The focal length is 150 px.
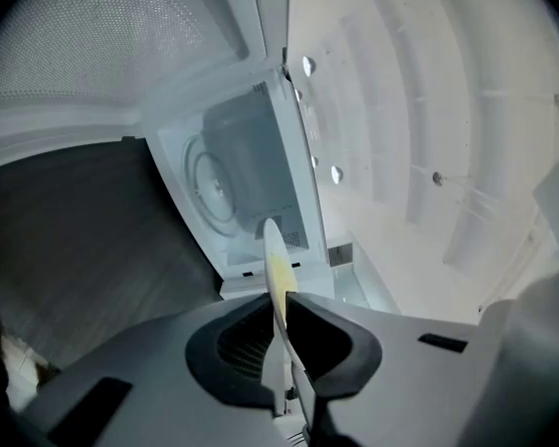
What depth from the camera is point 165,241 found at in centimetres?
25.1

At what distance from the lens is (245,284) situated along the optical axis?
31.2cm

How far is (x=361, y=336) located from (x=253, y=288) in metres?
0.277

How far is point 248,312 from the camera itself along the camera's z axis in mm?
85

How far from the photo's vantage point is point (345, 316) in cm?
7.1

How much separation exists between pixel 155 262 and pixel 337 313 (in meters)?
0.283

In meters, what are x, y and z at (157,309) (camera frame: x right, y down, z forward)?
(-0.199, 0.141, 0.193)

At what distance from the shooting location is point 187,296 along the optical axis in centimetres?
27.1

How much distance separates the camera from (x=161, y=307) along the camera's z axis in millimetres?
202

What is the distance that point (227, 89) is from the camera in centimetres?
15.9

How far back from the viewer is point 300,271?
0.301 meters

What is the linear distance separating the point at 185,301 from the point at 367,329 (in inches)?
12.73

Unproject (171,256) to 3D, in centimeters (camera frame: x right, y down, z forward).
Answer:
(-20.8, 6.4, 25.8)
